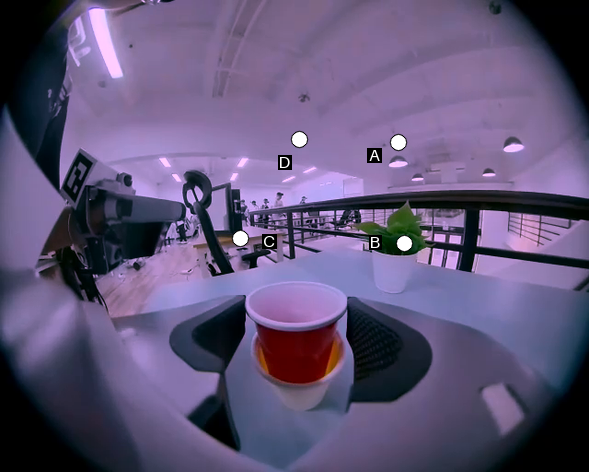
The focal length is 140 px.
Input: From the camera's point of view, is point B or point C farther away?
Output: point C
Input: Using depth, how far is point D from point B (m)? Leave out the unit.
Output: 3.66
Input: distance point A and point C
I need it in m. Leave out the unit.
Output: 5.38
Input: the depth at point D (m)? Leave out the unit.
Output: 3.07
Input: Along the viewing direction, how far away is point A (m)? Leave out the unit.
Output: 3.47
